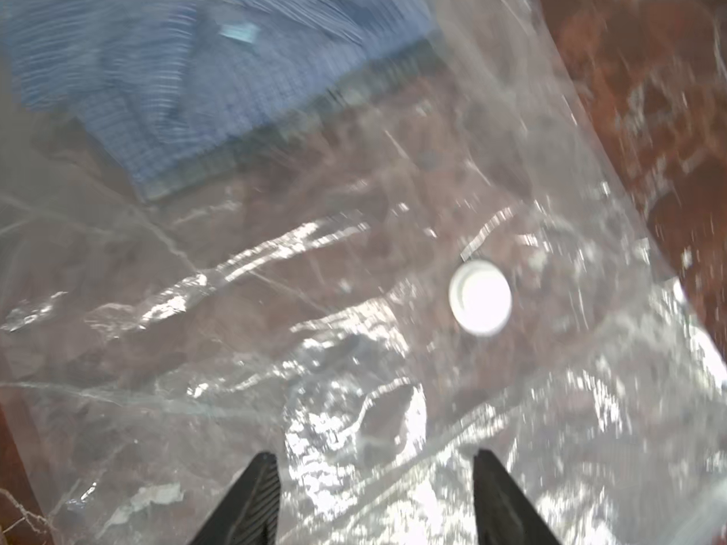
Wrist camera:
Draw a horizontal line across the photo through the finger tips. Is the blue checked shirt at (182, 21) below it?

No.

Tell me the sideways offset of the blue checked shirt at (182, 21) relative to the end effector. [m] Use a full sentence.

Lining my fingers up with the blue checked shirt at (182, 21) takes a sideways move of 0.140 m left.

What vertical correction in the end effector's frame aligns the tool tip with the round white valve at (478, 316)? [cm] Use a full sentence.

The up/down offset of the round white valve at (478, 316) from the tool axis, in the gripper frame, is 9.8 cm down.

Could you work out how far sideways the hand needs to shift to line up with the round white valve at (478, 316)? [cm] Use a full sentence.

The left-right offset of the round white valve at (478, 316) with respect to the end effector is 8.1 cm right.

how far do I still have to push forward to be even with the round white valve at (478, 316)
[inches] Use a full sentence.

Along the gripper's pointing direction, the round white valve at (478, 316) lies ahead of the fingertips by 7.7 in.

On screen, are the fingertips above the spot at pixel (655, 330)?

No.

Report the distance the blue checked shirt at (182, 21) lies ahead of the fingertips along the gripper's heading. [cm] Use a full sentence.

Depth-wise, along the approach, the blue checked shirt at (182, 21) lies in front of the fingers by 25.3 cm.

